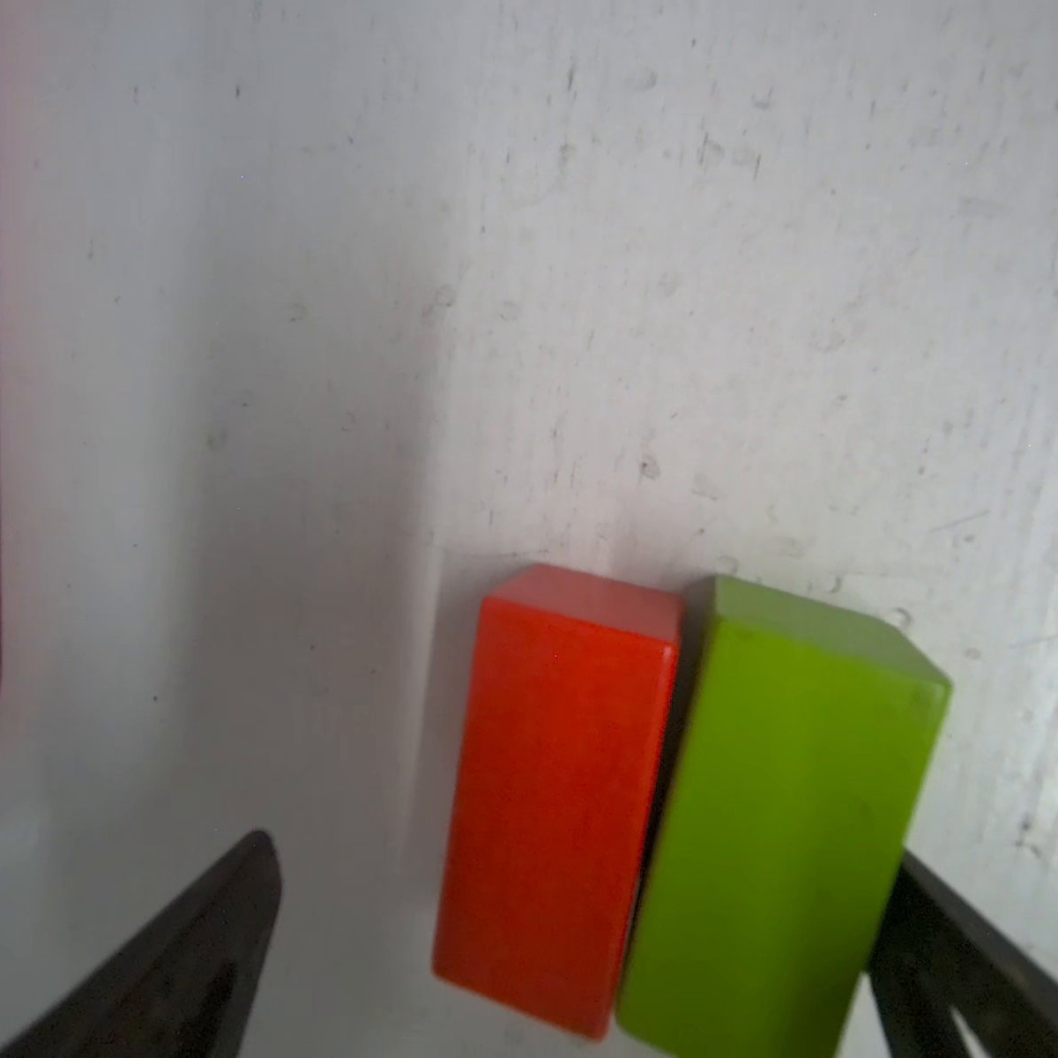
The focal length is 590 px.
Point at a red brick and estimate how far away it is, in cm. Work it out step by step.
Location: (558, 799)
Opposite edges: (456, 782), (648, 817)
Size in the image = sqrt((648 - 456)**2 + (817 - 782)**2) = 195 px
Physical size ~ 2.9 cm
Depth = focal length * physical size / size in the image = 590 * 2.9 / 195 = 8.8 cm
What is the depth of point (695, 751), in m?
0.081
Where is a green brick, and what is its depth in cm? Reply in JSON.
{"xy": [781, 823], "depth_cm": 7.9}
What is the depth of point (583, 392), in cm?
11.1
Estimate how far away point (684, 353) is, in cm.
10.5
